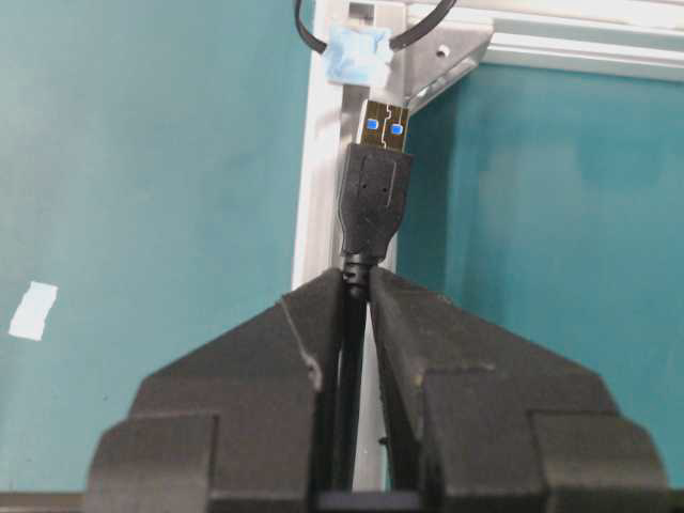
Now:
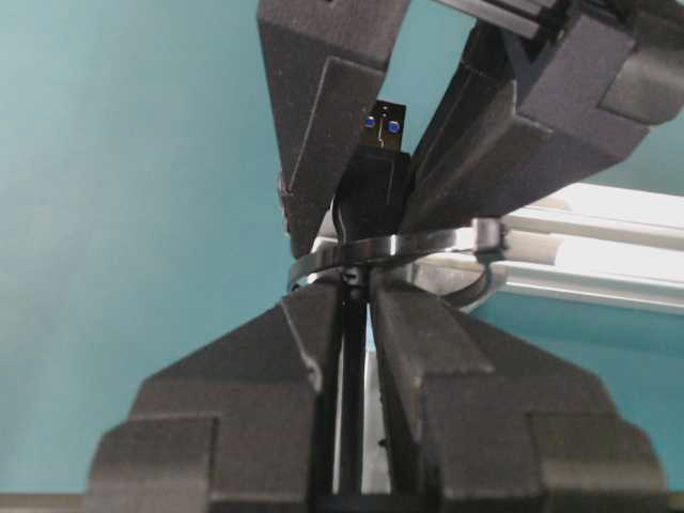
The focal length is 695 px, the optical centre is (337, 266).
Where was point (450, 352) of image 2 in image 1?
on the gripper
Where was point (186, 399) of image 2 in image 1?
on the gripper
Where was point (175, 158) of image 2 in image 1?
out of view
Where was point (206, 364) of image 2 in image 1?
on the gripper
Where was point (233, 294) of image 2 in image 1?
[258, 68]
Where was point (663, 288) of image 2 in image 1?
[646, 34]
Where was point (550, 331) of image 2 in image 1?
[547, 97]
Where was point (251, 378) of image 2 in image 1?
on the gripper
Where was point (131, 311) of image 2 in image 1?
[168, 83]
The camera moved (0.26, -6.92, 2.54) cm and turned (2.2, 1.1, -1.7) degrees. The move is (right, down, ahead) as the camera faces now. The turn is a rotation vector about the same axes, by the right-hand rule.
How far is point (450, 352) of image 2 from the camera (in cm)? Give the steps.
Match in image 1: it moves with the camera, so can't triangulate
Depth by eye ≈ 9.0 cm
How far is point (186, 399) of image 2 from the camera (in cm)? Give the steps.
Match in image 1: it moves with the camera, so can't triangulate
Depth by eye ≈ 7.6 cm
